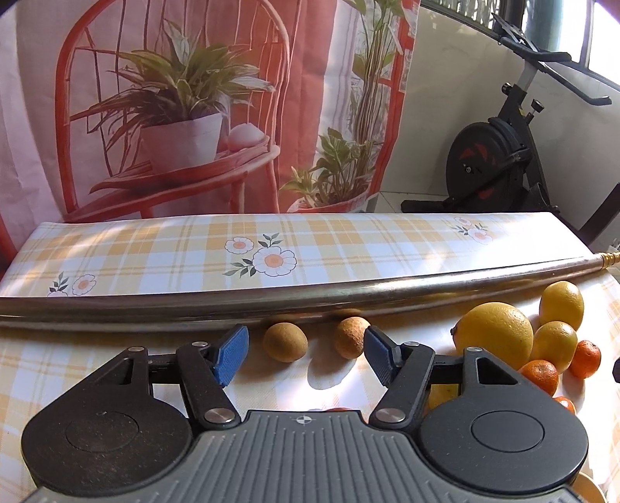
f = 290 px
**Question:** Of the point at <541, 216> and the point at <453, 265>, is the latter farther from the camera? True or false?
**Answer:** False.

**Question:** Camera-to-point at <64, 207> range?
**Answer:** Roughly 312 millimetres.

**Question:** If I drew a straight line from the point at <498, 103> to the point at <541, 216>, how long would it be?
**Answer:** approx 1121 millimetres

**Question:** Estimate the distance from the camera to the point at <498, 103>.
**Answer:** Around 1082 millimetres.

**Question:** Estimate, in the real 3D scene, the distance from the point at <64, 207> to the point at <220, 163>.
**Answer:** 278 millimetres

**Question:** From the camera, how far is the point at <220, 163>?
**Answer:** About 474 millimetres from the camera.

